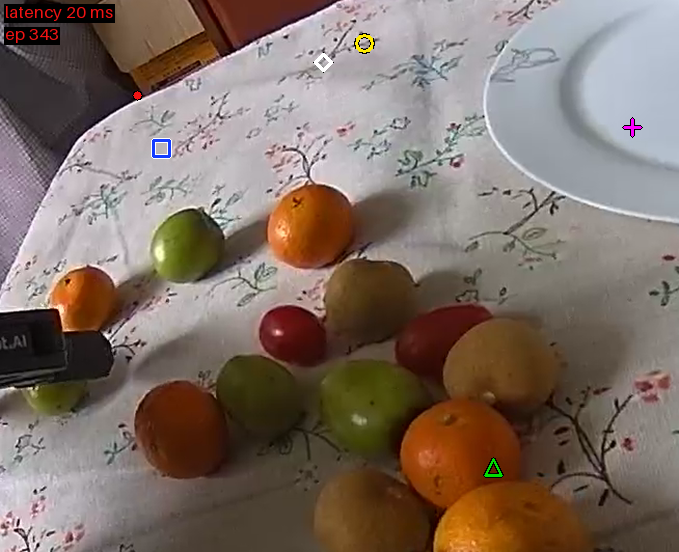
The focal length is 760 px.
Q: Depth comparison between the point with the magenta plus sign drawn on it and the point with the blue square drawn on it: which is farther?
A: the point with the blue square drawn on it
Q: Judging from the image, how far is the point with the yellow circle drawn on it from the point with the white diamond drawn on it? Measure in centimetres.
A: 2.7cm
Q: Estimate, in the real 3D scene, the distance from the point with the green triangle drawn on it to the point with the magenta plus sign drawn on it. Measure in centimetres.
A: 15.6cm
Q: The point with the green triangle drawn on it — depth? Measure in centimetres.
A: 18.0cm
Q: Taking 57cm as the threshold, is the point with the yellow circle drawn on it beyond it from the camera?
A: no
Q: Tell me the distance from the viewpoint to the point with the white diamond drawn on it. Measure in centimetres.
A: 44.1cm
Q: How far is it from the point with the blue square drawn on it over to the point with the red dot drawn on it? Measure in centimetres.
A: 27.2cm
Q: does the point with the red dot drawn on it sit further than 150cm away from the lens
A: no
